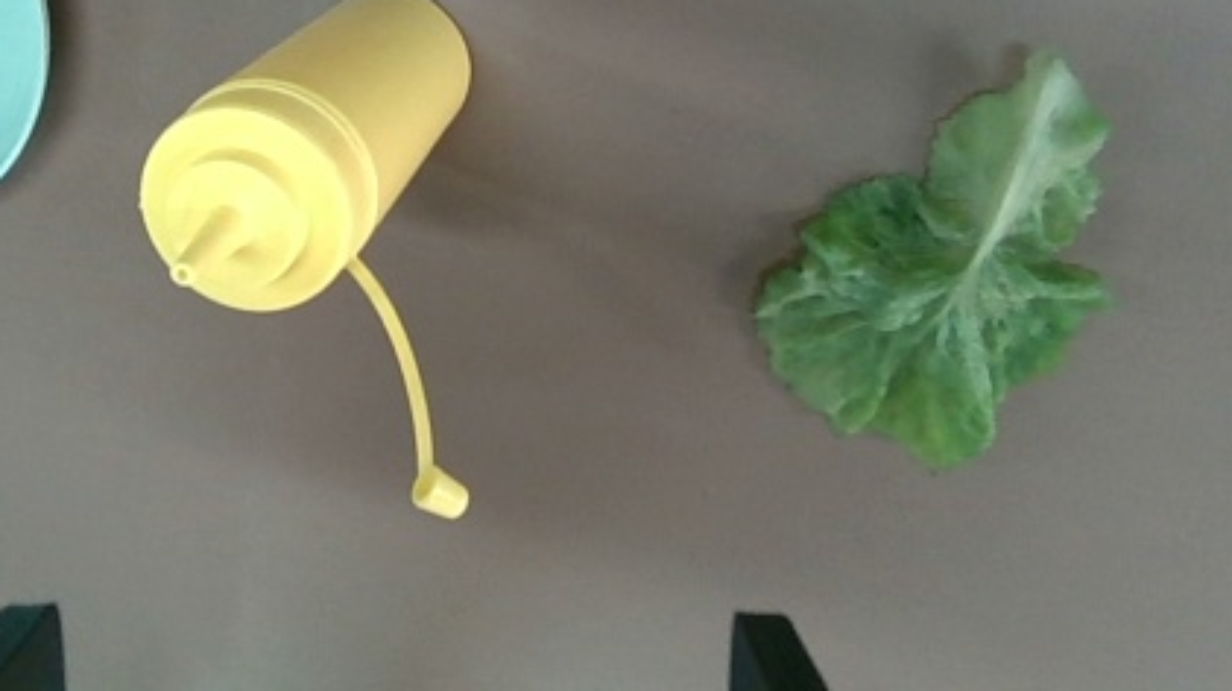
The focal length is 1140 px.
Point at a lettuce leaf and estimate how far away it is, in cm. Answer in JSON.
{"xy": [943, 291], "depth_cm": 43.3}
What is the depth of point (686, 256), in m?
0.468
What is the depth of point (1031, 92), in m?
0.398
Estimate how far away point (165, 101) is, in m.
0.485
